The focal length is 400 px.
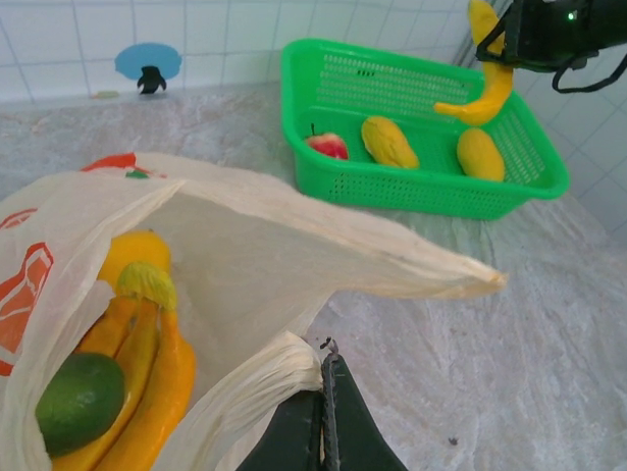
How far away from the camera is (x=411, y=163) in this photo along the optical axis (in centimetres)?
52.9

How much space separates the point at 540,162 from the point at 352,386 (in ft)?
1.868

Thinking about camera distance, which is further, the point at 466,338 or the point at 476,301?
the point at 476,301

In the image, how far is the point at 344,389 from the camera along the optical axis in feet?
0.241

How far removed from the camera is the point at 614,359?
47.1 centimetres

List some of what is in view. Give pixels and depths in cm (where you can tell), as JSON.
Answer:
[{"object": "plastic bag", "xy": [254, 247]}, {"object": "green basket", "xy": [427, 192], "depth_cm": 48.3}, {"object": "yellow round fruit", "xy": [134, 252], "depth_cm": 34.8}]

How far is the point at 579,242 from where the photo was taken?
58.9cm

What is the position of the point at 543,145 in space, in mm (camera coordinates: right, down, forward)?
(317, -124, 545)

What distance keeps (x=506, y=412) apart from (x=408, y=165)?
1.010 feet

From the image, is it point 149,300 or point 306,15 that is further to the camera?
point 306,15

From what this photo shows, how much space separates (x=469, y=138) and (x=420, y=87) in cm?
11.1

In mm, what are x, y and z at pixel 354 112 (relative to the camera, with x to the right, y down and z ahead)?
(65, -195, 637)

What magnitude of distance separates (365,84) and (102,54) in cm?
36.9

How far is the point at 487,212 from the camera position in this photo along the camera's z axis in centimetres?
53.7

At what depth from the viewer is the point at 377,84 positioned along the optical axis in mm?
614

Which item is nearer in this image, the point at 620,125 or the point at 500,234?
the point at 500,234

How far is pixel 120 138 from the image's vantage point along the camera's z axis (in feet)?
1.655

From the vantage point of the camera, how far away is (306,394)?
7.3 cm
